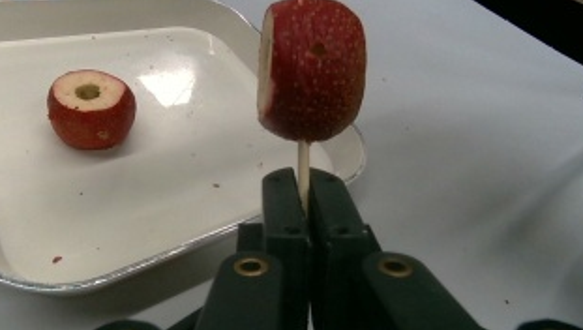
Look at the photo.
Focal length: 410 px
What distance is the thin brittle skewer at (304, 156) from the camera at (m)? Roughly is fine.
0.09m
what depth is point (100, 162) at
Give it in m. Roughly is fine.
0.15m
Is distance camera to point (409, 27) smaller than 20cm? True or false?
False
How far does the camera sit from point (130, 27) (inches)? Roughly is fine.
8in
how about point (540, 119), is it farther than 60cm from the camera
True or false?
False
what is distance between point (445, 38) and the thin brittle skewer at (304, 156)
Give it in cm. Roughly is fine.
31cm
